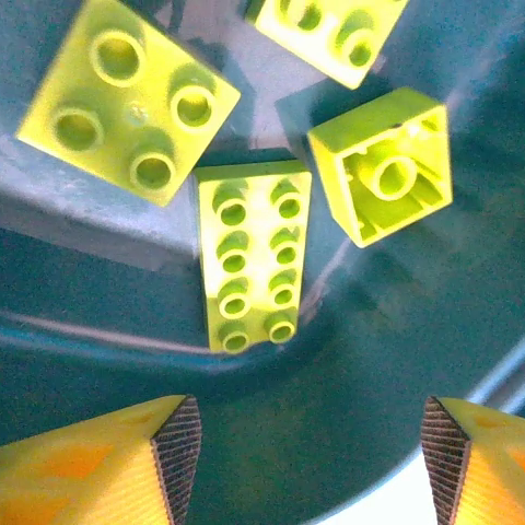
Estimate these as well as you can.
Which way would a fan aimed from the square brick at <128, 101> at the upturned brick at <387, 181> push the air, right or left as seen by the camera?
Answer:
Right.
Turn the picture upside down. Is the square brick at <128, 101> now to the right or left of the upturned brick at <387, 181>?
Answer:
Right.
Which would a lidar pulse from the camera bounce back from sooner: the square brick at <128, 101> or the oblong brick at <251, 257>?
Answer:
The square brick.
